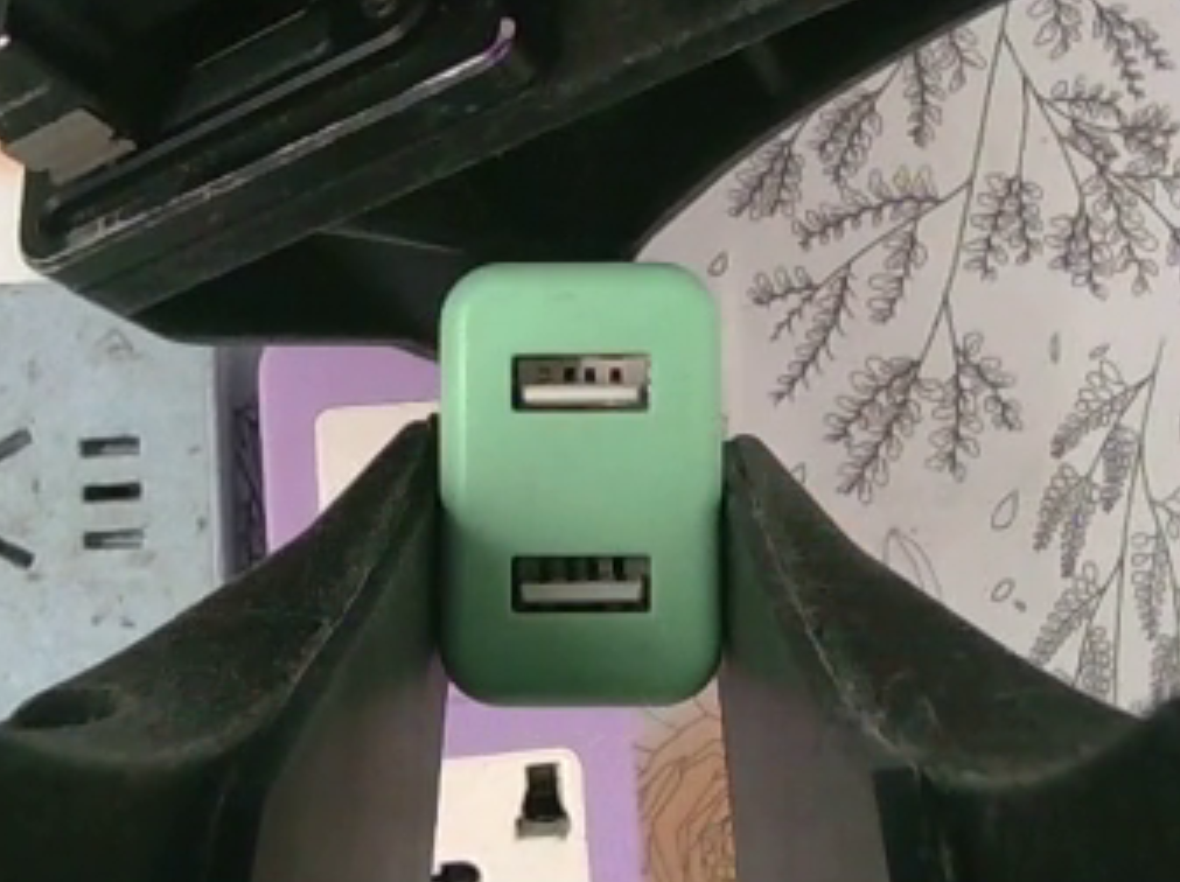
is the plug at pixel column 575, row 369 thinner than 5 centimeters across
Yes.
In the real world, how long is the plug at pixel column 575, row 369? Reply in plain English.
The overall length of the plug at pixel column 575, row 369 works out to 3.9 centimeters.
How far away from the viewer does the plug at pixel column 575, row 369 sit? Reply in plain English.
The depth of the plug at pixel column 575, row 369 is 12.5 centimeters.
